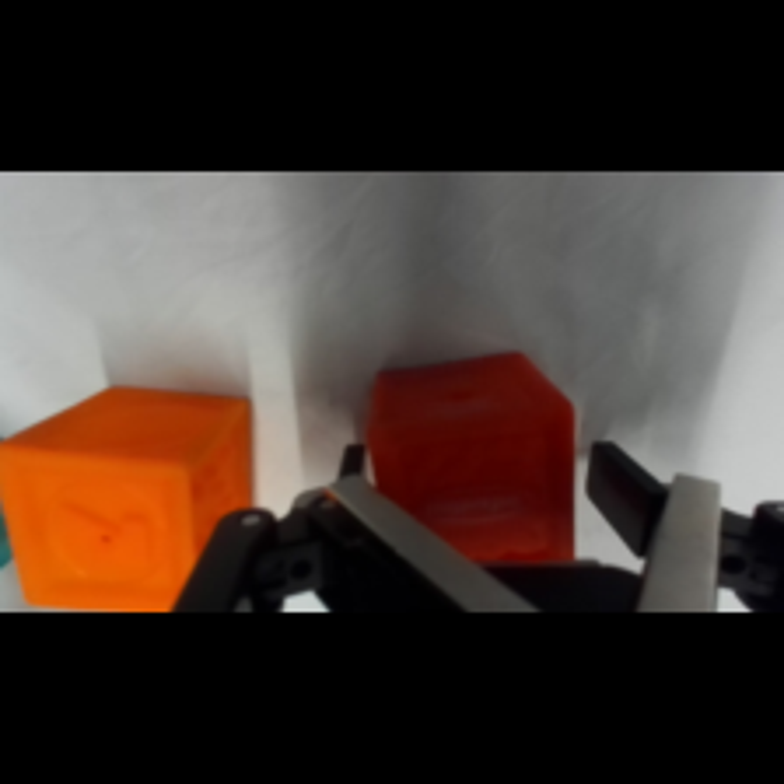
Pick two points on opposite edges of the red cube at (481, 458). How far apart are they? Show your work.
Real size ≈ 5.3 cm
Opposite edges: (372, 458), (572, 458)
Size in the image = 572 − 372 = 200 px
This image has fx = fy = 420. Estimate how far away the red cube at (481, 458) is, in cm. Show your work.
Distance from the camera = focal length × real size / size in the image = 420 × 5.3 / 200 = 11.1 cm
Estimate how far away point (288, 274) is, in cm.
14.5
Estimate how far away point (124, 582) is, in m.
0.130
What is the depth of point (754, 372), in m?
0.151
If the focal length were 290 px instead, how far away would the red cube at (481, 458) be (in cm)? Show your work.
Distance from the camera = focal length × real size / size in the image = 290 × 5.3 / 200 = 7.7 cm
